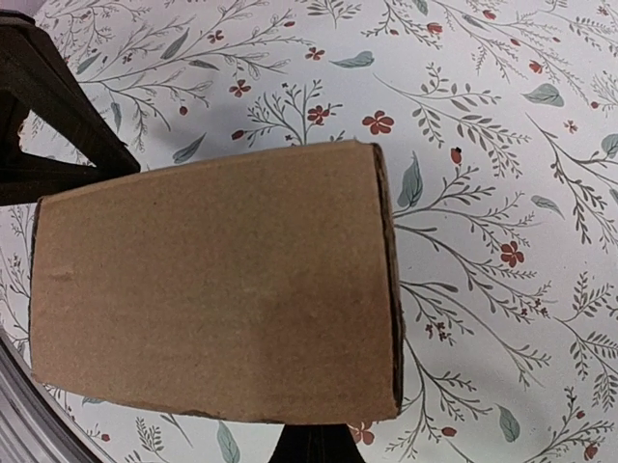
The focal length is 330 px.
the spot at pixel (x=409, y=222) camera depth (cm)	17
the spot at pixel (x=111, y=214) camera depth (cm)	8
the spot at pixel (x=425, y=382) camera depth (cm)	15
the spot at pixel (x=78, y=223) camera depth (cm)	8
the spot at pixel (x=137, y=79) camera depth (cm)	22
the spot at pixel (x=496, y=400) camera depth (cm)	14
